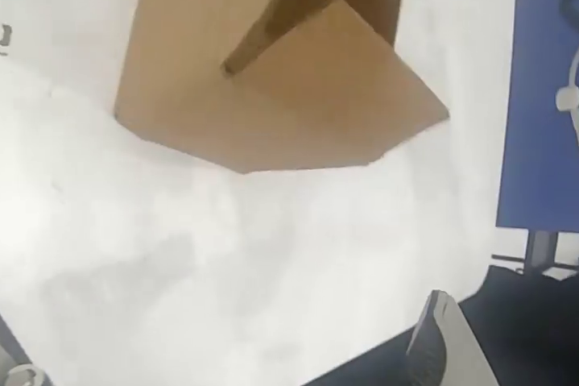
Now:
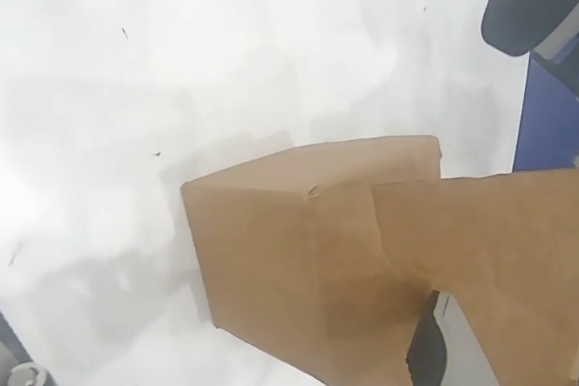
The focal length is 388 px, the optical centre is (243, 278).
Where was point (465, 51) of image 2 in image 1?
out of view
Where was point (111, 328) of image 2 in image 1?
[138, 184]
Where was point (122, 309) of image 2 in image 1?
[147, 166]
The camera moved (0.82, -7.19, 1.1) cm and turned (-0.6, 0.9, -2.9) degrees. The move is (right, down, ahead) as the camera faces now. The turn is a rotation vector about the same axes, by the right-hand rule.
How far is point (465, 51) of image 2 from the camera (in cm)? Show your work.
Same point in image 1: out of view, so can't triangulate
Depth by eye: about 31.0 cm
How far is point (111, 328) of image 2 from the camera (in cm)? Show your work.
Same point in image 1: (138, 184)
Lens distortion: small
Without the rotation = (138, 184) rotated by (0.6, -0.9, 2.9) degrees = (136, 174)
Parallax in y = 174 - 328 = -154 px
Pixels from centre = 174 - 278 = -104 px
Depth = (focal length * move down - pixels from centre * move ahead) / parallax = (388 * (-7.19) - (-104) * 1.1) / (-154) = (-2789.72 - (-114.4)) / (-154) = -2675.32 / (-154) = 17.4 cm
